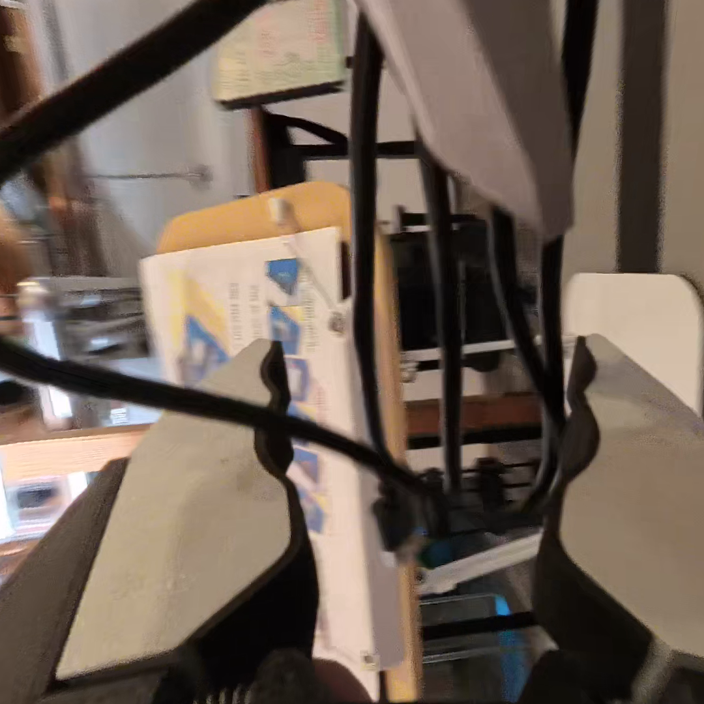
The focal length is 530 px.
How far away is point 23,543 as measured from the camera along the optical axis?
11.402ft

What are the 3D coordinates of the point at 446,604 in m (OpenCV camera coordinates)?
(0.798, 2.078, 4.117)

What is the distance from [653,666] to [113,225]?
4926 mm

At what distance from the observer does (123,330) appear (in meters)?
3.714

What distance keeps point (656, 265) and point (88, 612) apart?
0.983 ft

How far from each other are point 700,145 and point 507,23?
0.239 m

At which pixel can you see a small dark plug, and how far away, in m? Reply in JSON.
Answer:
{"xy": [400, 517], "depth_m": 0.138}

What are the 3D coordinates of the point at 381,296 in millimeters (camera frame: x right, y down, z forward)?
(17, -27, 272)

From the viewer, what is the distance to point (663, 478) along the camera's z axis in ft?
0.248

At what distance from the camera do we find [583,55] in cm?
7.4

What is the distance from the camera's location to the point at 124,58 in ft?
0.213

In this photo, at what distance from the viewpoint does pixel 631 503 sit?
0.072 m

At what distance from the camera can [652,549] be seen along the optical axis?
6.5cm

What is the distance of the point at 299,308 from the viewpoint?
30.7 centimetres

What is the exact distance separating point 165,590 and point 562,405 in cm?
7.9
